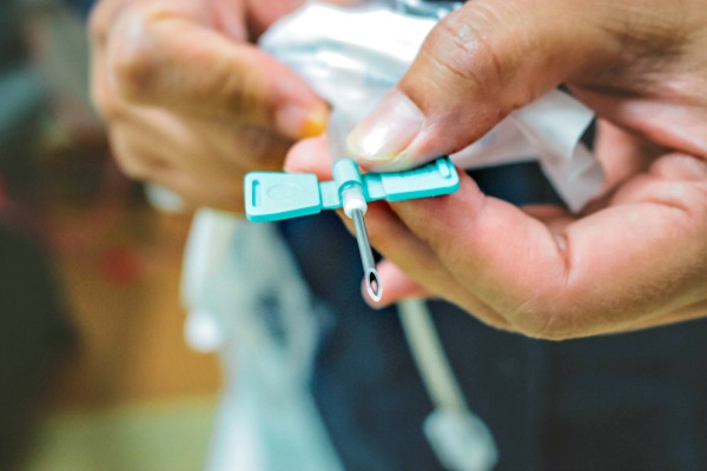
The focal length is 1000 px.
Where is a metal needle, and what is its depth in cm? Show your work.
Position in the image: (367, 257)
Endpoints: (355, 210), (377, 300)
Span in pixels = sqrt((377 - 355)**2 + (300 - 210)**2) = 93 px
True span ~ 1.3 cm
Depth = focal length * true span / span in pixels = 1000 * 1.3 / 93 = 14.0 cm
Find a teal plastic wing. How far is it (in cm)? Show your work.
Position in the image: (326, 194)
Endpoints: (246, 199), (456, 176)
Span in pixels = sqrt((456 - 246)**2 + (199 - 176)**2) = 211 px
True span ~ 3.1 cm
Depth = focal length * true span / span in pixels = 1000 * 3.1 / 211 = 14.7 cm
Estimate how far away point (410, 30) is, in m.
0.177
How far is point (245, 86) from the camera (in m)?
0.194
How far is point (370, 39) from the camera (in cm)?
17.9
